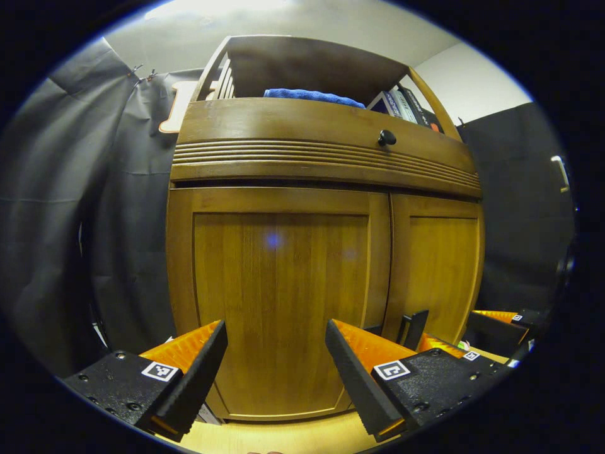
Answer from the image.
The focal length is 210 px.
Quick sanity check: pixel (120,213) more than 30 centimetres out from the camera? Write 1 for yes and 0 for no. 1
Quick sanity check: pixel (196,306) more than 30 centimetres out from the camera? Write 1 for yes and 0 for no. 0
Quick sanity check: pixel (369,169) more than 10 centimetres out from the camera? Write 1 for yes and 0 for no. 1
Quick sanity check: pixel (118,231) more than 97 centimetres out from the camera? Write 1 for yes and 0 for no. 0
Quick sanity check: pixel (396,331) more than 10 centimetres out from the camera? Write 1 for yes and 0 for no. 1
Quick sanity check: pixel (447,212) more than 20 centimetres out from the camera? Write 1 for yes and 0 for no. 1
